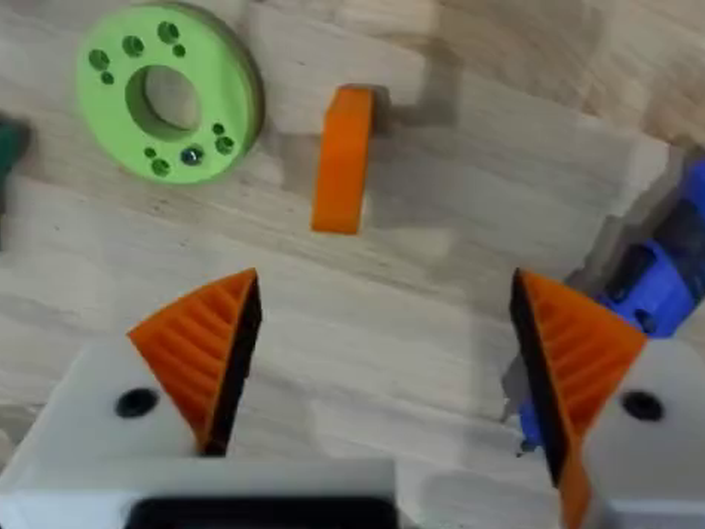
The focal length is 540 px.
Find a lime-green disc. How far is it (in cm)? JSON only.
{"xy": [152, 36], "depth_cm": 25.4}
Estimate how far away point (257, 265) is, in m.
0.339
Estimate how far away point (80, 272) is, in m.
0.347
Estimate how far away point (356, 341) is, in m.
0.366
